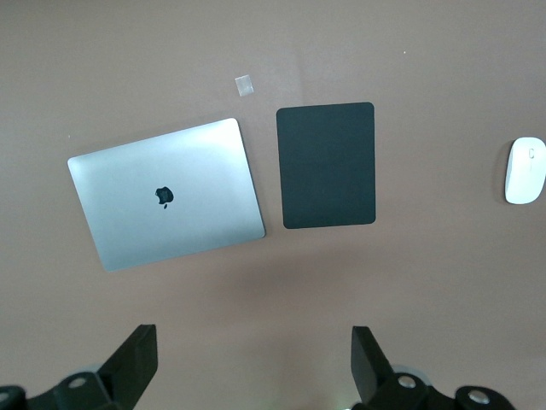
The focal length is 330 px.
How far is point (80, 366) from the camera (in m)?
0.65
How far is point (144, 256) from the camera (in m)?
0.59
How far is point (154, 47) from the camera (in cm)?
53.5
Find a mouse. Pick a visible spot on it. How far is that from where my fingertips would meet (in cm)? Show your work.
Where the fingertips would meet: pixel (254, 333), depth ≈ 16.4 cm
Mouse: pixel (525, 171), depth ≈ 54.7 cm
Forward = object depth - fingertip depth = 54.7 - 16.4 = 38.3 cm
Right of the fingertips ≈ 42.7 cm
Down from the fingertips ≈ -12.5 cm
Total distance = √(forward² + right² + down²) = √(38.3² + 42.7² + (-12.5)²) = 58.7 cm
